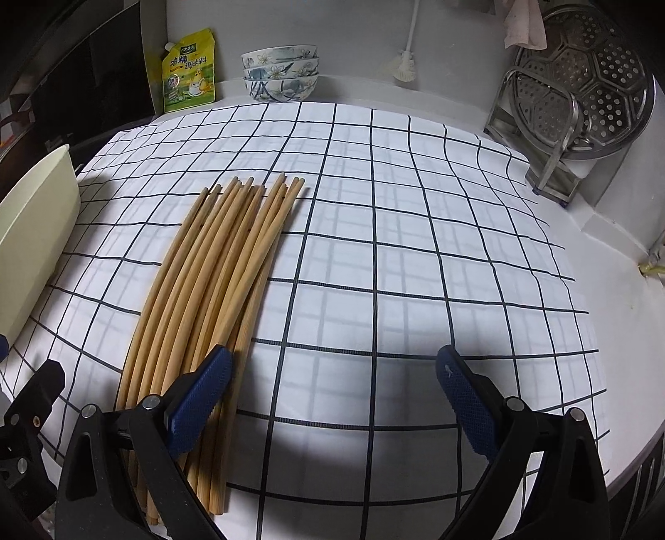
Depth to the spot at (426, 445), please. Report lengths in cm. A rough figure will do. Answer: Maybe 10 cm.
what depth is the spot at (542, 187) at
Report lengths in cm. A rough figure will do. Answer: Roughly 25 cm from the viewpoint.
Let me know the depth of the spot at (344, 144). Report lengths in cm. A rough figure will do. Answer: Roughly 25 cm from the viewpoint.
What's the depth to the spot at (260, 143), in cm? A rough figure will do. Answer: Estimated at 24 cm.
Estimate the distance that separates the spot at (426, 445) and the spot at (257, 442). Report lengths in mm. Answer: I get 80 mm.
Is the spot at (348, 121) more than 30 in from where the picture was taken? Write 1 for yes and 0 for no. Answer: 0
